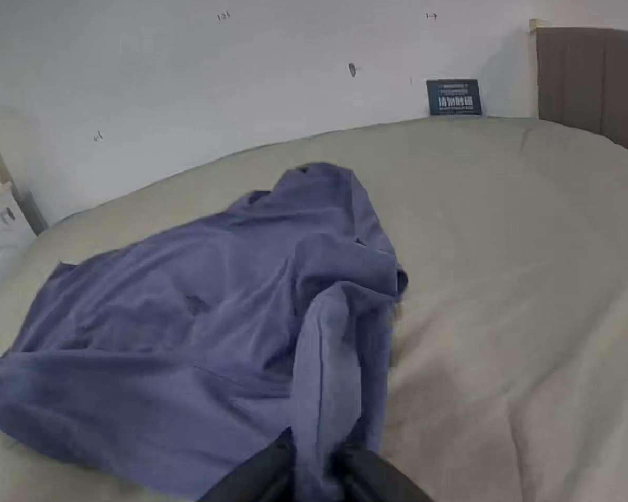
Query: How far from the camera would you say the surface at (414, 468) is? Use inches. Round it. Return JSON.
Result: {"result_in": 5}
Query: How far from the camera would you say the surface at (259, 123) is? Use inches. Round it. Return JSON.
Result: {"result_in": 37}
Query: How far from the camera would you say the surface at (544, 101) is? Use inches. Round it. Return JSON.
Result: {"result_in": 26}
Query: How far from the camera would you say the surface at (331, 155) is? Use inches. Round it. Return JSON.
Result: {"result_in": 25}
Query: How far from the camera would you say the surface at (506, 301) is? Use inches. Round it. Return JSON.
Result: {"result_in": 8}
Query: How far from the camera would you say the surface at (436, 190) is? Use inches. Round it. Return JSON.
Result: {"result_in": 15}
